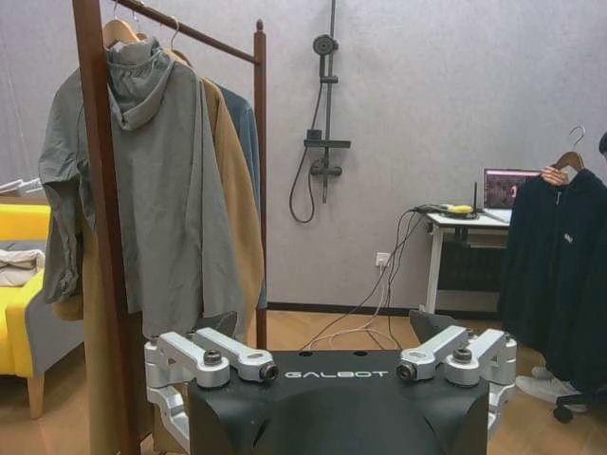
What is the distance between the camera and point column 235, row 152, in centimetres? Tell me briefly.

Relative to the camera, point column 235, row 152 sits at a depth of 91.8 cm.

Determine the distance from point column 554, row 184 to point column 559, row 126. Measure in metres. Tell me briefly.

Between point column 554, row 184 and point column 559, row 126, the distance is 1.055 m.

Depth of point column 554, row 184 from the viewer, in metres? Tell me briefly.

Looking through the camera, point column 554, row 184 is about 1.444 m away.

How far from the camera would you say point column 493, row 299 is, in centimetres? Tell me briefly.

The camera is separated from point column 493, row 299 by 245.2 cm.

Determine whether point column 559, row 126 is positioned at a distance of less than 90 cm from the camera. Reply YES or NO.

NO

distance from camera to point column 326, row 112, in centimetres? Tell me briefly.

From where the picture was taken, point column 326, row 112 is about 222.8 cm away.

